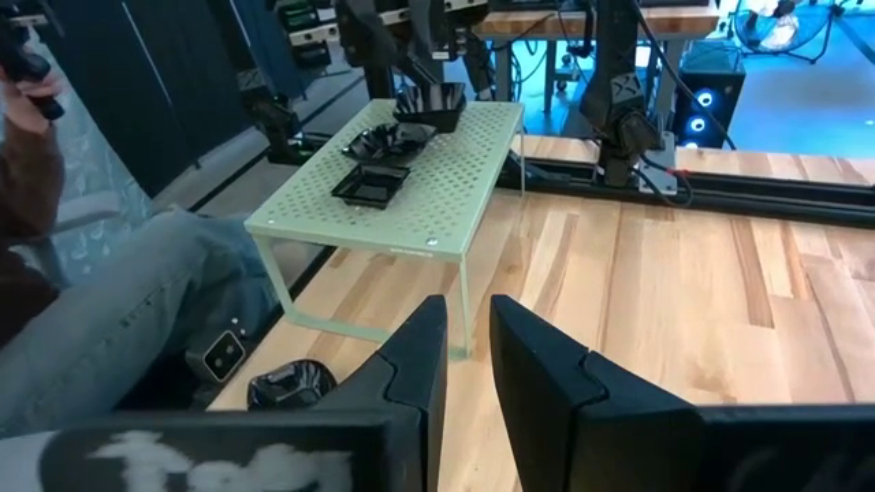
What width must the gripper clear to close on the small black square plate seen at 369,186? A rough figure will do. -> 6 cm
